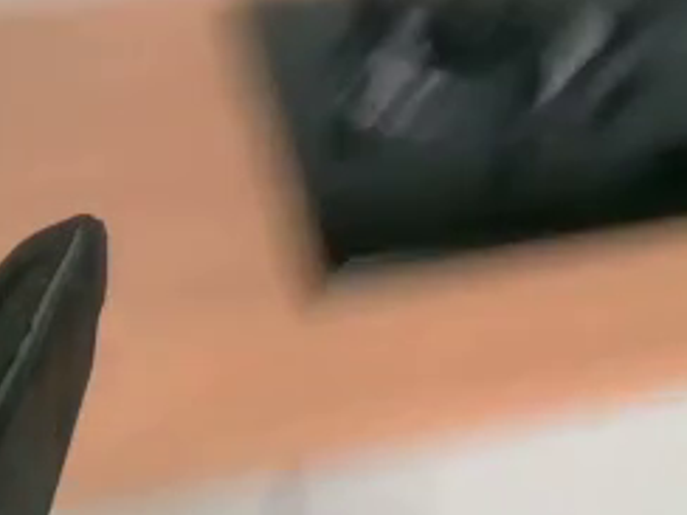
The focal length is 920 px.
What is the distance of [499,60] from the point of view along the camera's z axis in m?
0.63

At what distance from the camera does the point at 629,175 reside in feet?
1.74

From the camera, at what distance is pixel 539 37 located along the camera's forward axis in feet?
2.13

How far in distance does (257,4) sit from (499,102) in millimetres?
233

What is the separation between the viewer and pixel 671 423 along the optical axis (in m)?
0.51

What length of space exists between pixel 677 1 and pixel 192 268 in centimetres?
42.0

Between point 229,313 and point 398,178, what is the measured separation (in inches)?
5.47

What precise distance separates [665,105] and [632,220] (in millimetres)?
122

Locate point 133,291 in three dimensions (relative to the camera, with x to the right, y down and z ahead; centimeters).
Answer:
(-10.6, 1.7, 47.9)

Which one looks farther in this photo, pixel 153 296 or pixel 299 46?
pixel 299 46

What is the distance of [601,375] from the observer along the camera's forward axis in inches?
16.95

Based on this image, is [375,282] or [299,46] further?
[299,46]

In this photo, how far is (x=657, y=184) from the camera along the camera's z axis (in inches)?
20.63

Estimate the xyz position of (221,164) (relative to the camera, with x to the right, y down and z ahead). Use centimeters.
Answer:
(-7.2, -5.6, 56.1)

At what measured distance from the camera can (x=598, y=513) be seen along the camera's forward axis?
0.56 meters

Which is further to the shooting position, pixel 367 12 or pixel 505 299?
pixel 367 12

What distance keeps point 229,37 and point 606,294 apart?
36.1cm

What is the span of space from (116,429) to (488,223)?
0.22m

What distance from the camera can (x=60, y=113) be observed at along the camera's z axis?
61.5 centimetres

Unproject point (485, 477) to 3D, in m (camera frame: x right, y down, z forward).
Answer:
(0.081, 0.123, 0.510)

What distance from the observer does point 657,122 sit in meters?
0.57
